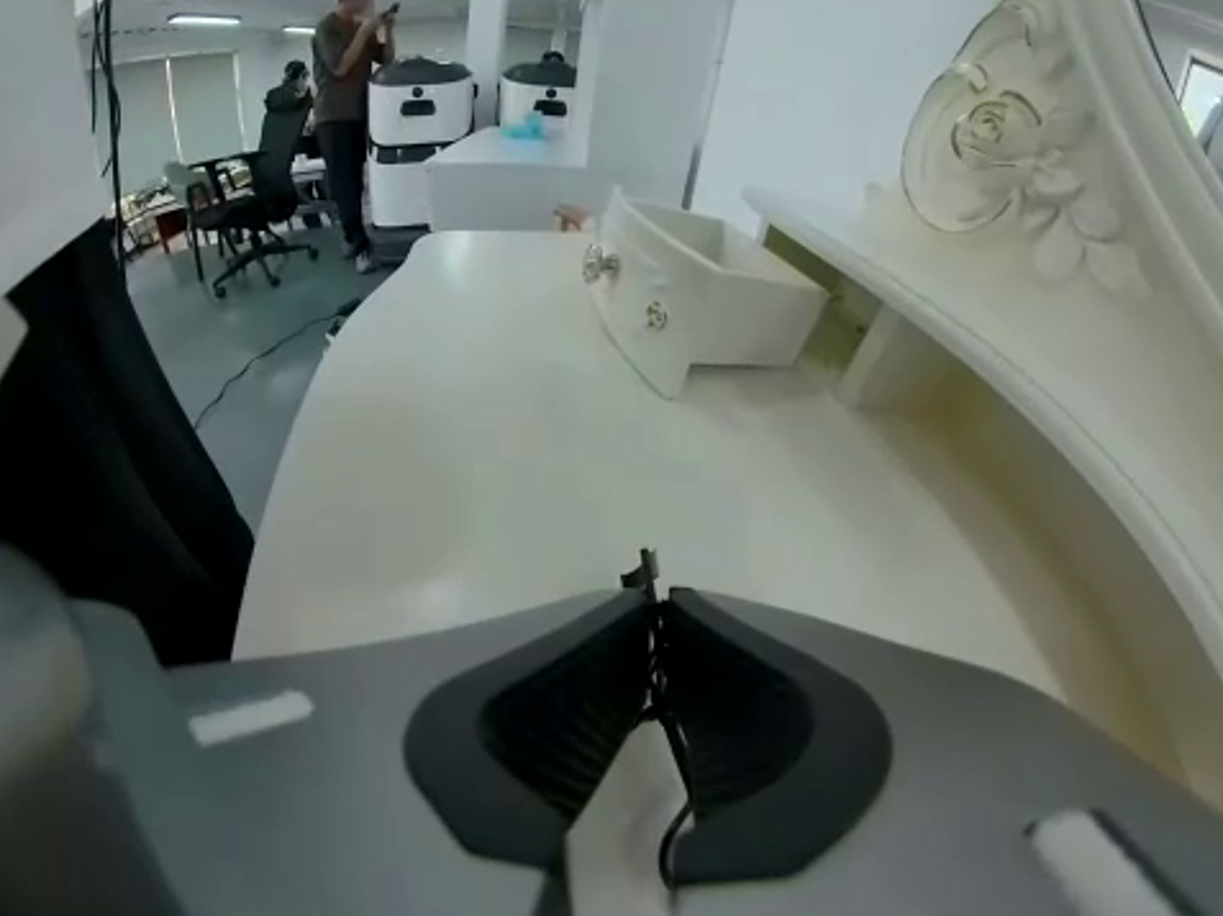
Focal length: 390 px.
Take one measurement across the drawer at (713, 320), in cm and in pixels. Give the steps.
Real size ≈ 16.1 cm
Opposite edges: (587, 250), (791, 363)
Apparent size = √((791 - 587)² + (363 - 250)²) = 233 px
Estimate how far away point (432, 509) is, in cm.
15.6
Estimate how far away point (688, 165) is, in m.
0.863
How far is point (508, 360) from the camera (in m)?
0.239
